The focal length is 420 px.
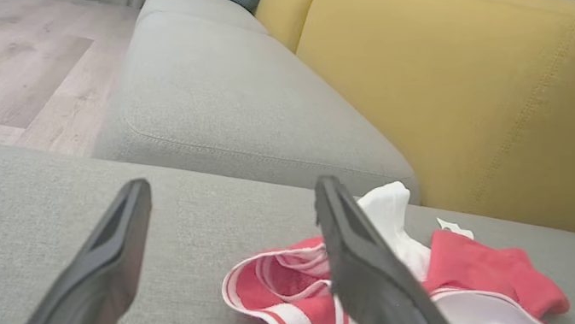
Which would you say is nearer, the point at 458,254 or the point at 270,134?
the point at 458,254

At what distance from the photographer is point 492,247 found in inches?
19.55

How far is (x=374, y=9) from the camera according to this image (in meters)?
1.149

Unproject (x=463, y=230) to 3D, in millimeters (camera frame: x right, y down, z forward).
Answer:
(207, 81, 525)

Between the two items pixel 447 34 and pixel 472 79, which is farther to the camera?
pixel 447 34

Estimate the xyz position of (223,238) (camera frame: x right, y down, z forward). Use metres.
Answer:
(-0.055, 0.065, 0.354)

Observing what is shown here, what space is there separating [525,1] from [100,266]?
86.7cm

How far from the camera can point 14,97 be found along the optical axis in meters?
1.269

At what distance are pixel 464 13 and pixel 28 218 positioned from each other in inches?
32.68

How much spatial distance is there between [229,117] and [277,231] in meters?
0.333

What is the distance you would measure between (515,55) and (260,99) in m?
0.421

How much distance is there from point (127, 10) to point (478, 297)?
344.9 centimetres

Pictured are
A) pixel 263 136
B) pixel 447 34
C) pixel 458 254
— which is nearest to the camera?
pixel 458 254

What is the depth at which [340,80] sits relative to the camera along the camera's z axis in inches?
49.31

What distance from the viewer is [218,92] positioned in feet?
2.457

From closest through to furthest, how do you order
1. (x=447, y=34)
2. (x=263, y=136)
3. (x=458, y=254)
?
1. (x=458, y=254)
2. (x=263, y=136)
3. (x=447, y=34)

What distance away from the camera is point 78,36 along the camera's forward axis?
83.03 inches

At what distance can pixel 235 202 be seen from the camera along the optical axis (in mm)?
422

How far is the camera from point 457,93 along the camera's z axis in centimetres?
79.6

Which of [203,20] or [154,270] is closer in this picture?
[154,270]

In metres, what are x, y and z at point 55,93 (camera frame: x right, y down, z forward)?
(-0.823, -0.244, 1.386)

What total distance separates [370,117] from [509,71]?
38.3 centimetres

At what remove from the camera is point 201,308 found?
276mm
